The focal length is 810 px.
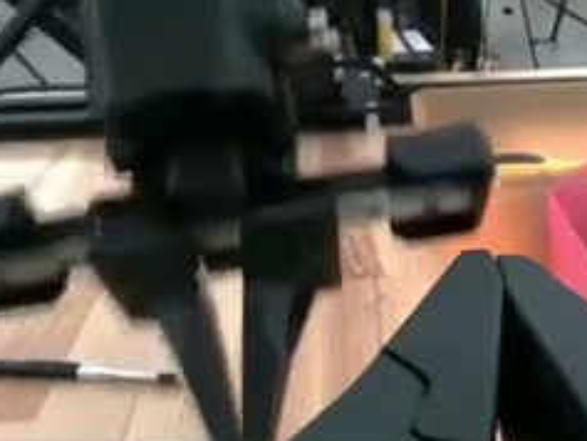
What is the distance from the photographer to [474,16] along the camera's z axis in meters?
1.537

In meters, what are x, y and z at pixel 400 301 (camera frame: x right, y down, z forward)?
(0.063, 0.046, 0.467)

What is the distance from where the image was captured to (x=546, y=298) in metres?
0.085

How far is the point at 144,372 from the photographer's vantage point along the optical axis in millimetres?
422

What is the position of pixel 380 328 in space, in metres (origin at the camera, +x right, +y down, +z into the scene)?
(0.049, 0.058, 0.442)

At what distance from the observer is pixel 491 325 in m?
0.080

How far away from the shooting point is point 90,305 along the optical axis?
485mm

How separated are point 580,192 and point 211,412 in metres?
0.270

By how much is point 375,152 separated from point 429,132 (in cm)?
43.2

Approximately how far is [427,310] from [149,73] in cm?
16.0

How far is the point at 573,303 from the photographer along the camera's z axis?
0.273 ft

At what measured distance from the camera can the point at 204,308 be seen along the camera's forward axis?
0.256 m

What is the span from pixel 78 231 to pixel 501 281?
20.0 cm

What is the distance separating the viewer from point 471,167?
0.834ft

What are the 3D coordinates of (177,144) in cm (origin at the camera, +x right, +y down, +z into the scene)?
(-3.4, -2.3, 24.8)

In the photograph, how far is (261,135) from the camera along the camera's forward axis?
0.249 m

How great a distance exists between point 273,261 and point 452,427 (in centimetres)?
19.4

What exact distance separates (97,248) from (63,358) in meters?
0.209
